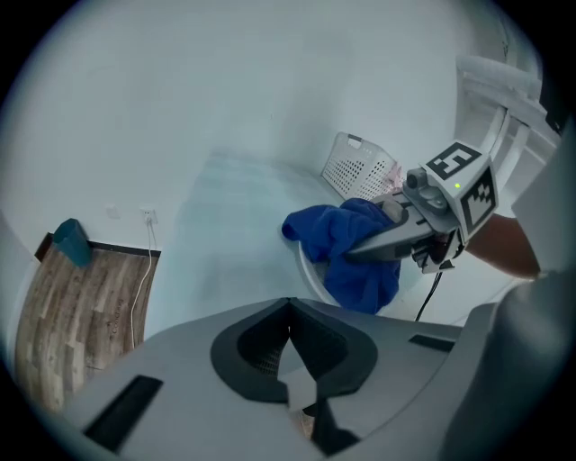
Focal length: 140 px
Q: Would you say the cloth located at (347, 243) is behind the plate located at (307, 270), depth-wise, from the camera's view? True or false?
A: False.
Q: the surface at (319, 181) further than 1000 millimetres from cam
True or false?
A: False.
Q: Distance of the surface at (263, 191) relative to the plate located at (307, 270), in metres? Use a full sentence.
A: The plate located at (307, 270) and the surface at (263, 191) are 0.205 metres apart.
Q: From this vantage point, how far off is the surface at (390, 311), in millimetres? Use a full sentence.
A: In camera coordinates, the surface at (390, 311) has a depth of 186 millimetres.
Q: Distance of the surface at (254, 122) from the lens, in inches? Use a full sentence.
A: Along the camera's viewing axis, the surface at (254, 122) is 15.9 inches out.
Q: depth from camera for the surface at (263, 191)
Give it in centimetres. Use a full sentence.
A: The distance from the camera to the surface at (263, 191) is 29.1 centimetres.
